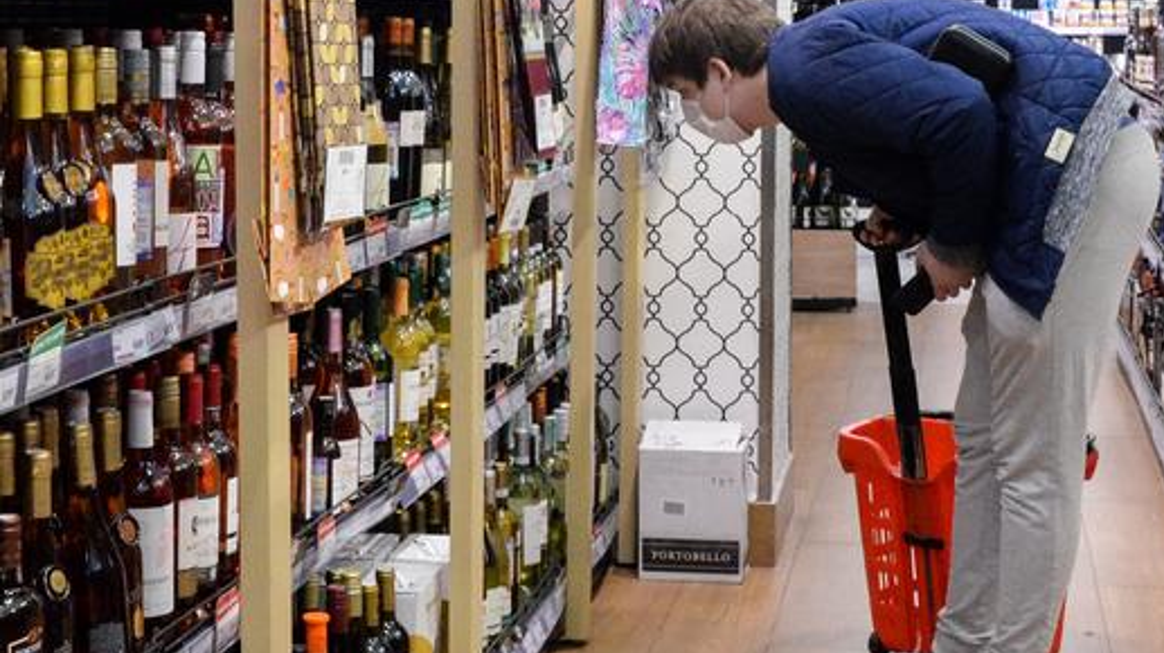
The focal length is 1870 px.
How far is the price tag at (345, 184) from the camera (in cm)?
247.9
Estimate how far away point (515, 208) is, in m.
3.395
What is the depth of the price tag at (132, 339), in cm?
224.4
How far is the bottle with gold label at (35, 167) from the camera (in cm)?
237.5
